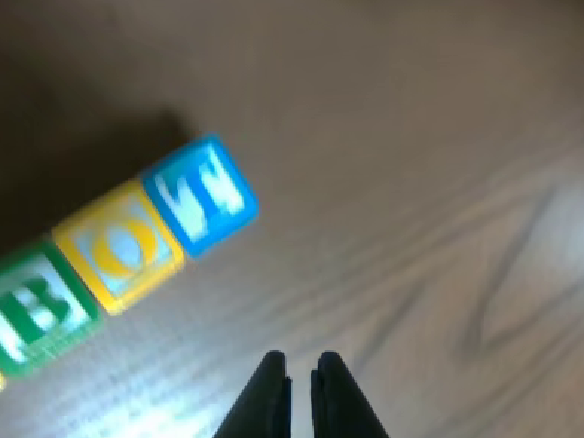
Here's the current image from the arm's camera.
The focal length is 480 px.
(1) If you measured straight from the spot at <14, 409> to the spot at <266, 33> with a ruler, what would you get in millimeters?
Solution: 169 millimetres
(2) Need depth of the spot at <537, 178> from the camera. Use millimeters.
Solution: 273 millimetres
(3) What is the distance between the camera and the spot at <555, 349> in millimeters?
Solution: 278 millimetres
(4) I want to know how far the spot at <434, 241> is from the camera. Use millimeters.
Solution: 240 millimetres
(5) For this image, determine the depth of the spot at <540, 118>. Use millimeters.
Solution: 274 millimetres
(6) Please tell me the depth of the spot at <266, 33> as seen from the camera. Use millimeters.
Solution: 202 millimetres
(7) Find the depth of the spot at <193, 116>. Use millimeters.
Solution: 189 millimetres
